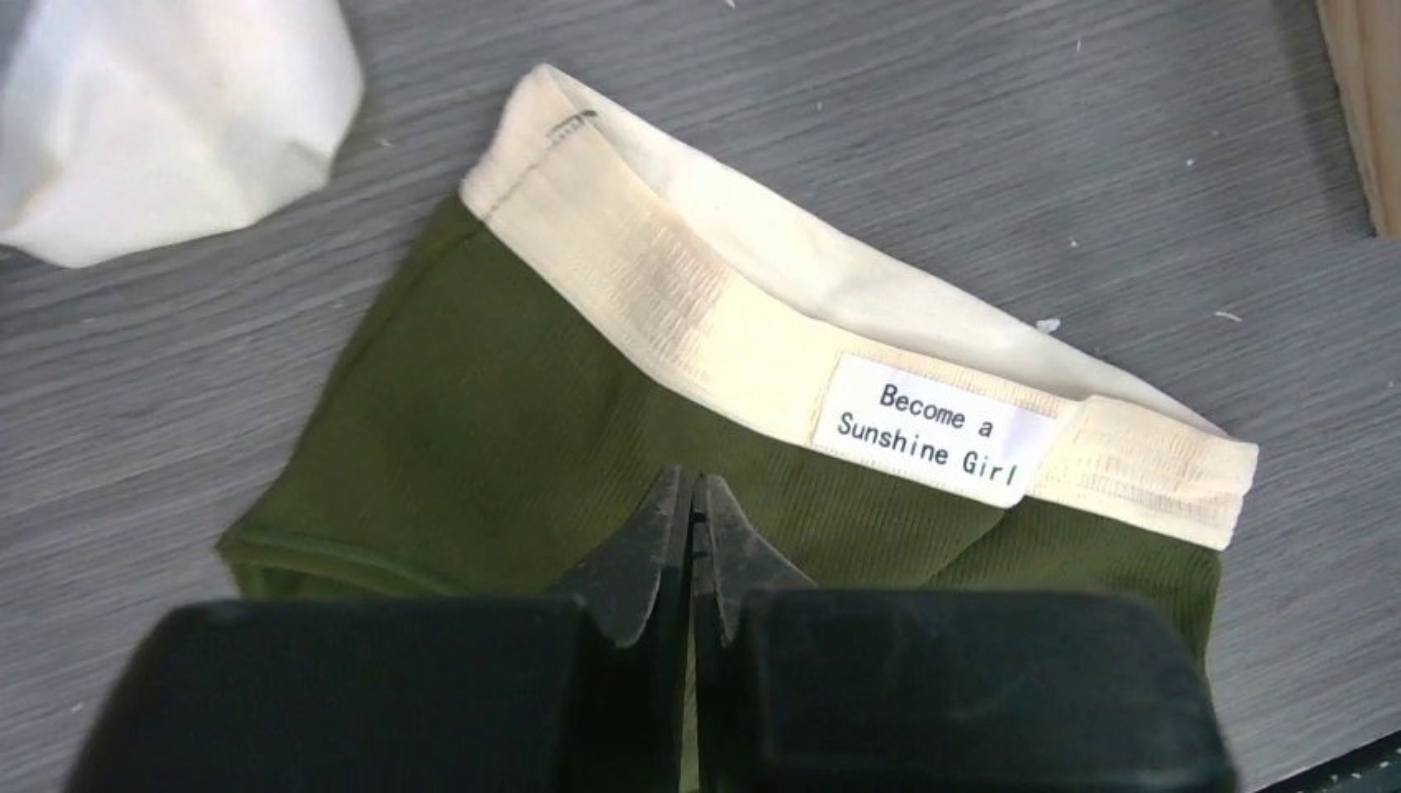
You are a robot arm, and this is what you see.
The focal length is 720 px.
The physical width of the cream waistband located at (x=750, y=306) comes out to 2.3 inches.
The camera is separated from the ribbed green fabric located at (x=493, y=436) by 7.4 inches.
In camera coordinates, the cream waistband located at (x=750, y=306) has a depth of 7.5 inches.
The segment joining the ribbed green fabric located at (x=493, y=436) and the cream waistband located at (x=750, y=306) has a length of 3.0 inches.
